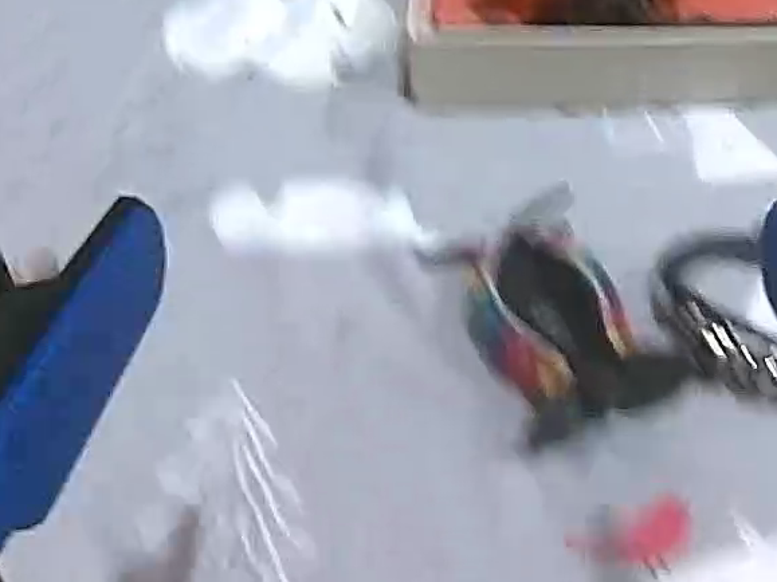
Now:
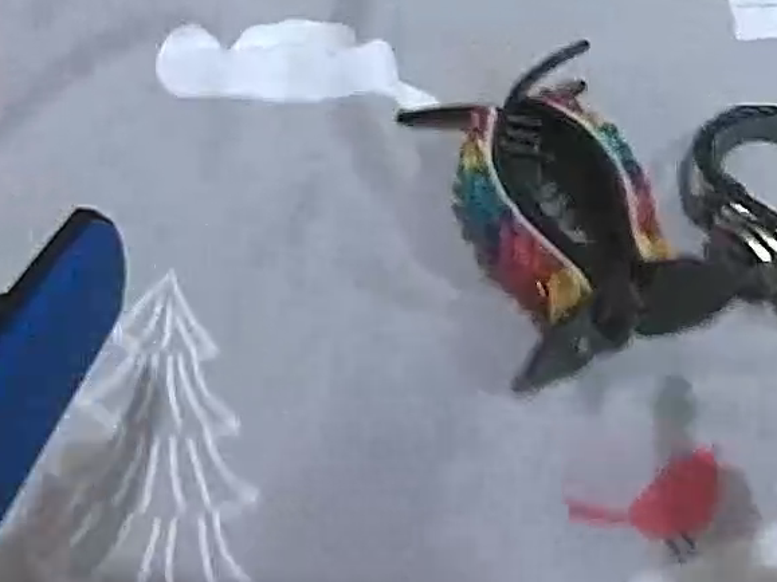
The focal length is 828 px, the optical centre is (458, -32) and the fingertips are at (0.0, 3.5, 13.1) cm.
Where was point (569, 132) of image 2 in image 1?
[554, 258]
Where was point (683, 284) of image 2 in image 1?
[652, 370]
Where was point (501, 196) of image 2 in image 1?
[502, 312]
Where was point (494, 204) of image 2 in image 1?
[497, 319]
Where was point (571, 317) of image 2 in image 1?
[561, 399]
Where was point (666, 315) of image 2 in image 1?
[638, 393]
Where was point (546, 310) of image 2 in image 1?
[541, 395]
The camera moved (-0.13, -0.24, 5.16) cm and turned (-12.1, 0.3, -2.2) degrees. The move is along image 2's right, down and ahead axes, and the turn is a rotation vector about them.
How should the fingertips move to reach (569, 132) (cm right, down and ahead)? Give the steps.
In image 1: (554, 258)
Lens distortion: too large to triangulate
Estimated depth ≈ 18.5 cm
Right of the camera = (x - centre x) · depth / focal length = (569 - 458) · 18.5 / 828 = 2.5 cm
Down from the camera = (y - centre y) · depth / focal length = (132 - (-32)) · 18.5 / 828 = 3.7 cm
Offset = (right, down, depth) - fingertips = (2.5, 3.7, 18.5) - (0.0, 3.5, 13.1) = (2.5, 0.2, 5.4) cm
Between the fingers? no
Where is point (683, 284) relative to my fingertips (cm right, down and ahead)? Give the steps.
In image 1: (652, 370)
Lens distortion: too large to triangulate
Estimated depth ≈ 15.4 cm
Right of the camera ≈ 4.6 cm
Down from the camera ≈ 6.4 cm
Offset = (right, down, depth) - fingertips = (4.6, 6.4, 15.4) - (0.0, 3.5, 13.1) = (4.6, 2.9, 2.3) cm
Between the fingers? no
